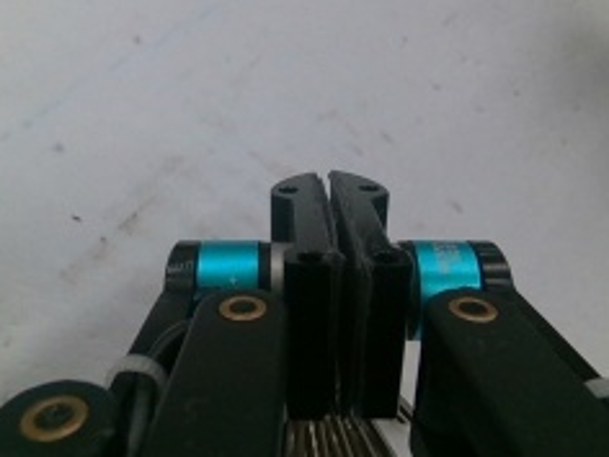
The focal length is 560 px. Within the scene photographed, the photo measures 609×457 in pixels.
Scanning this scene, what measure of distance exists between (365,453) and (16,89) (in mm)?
129

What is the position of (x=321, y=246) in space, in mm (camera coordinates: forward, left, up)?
(88, -2, -3)

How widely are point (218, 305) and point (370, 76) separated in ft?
0.511

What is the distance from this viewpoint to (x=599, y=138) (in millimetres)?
249

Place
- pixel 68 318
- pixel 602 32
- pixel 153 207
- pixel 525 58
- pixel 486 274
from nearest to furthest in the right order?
pixel 486 274, pixel 68 318, pixel 153 207, pixel 525 58, pixel 602 32

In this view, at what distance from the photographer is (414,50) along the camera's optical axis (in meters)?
0.229

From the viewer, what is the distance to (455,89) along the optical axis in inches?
8.91

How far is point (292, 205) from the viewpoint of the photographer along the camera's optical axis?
10.3 cm

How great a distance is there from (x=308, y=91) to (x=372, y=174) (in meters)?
0.037

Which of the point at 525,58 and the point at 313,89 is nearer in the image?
the point at 313,89

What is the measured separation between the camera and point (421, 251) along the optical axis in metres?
0.091

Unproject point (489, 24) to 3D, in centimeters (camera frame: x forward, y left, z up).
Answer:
(26.2, -8.5, 9.5)

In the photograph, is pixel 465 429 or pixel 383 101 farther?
pixel 383 101

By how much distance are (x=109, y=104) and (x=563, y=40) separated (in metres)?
0.229

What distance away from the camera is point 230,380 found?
61mm

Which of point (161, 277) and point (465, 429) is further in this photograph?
point (161, 277)

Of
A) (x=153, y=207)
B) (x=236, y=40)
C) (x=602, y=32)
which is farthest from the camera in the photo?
(x=602, y=32)

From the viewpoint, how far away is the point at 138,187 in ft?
0.488

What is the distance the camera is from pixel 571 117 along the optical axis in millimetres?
248

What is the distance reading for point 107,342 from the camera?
126mm

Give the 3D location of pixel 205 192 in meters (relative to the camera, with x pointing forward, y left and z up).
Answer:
(0.156, 0.028, 0.010)

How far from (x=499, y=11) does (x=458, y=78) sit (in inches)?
2.66

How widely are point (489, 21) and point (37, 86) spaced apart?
0.666 feet
